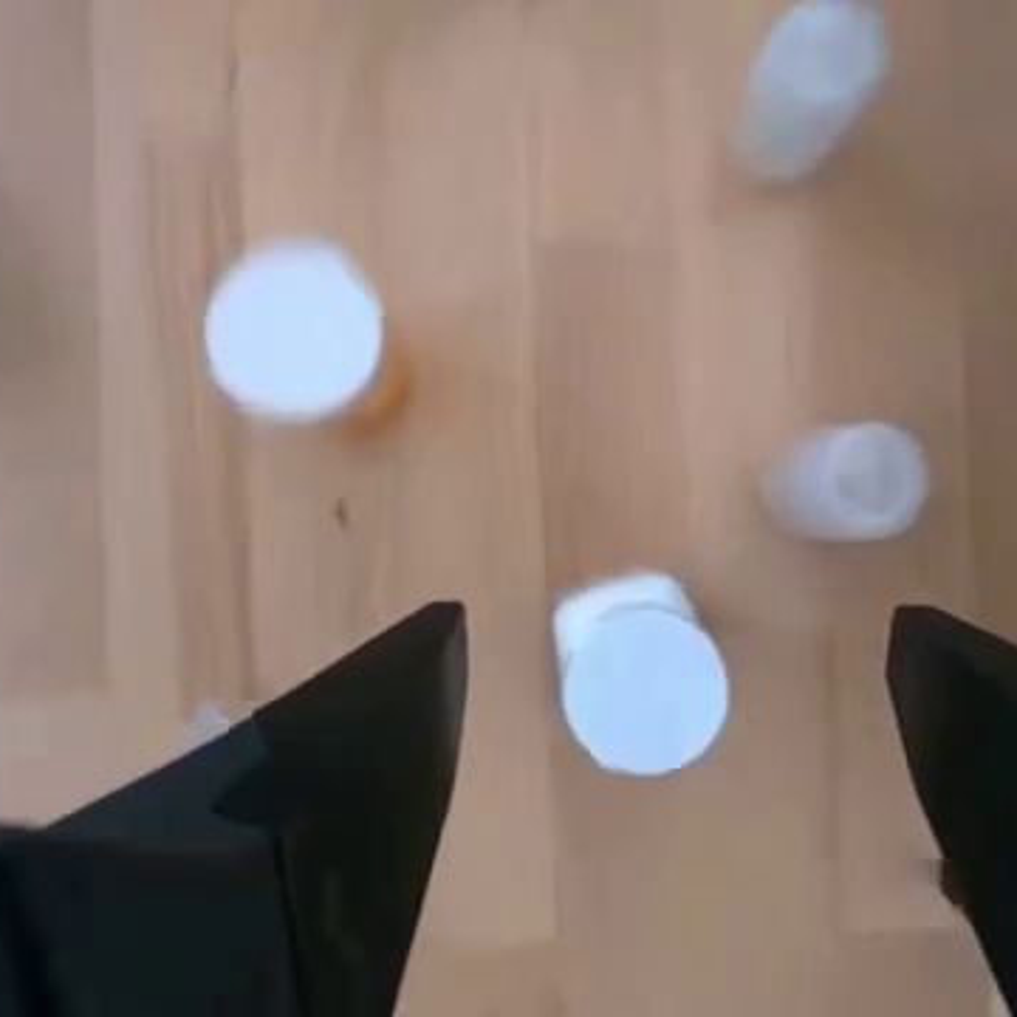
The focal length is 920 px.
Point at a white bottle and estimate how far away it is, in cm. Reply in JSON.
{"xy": [820, 72], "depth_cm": 24.4}
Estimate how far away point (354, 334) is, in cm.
23.1
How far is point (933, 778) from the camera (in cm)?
9.7
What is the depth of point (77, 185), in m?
0.295
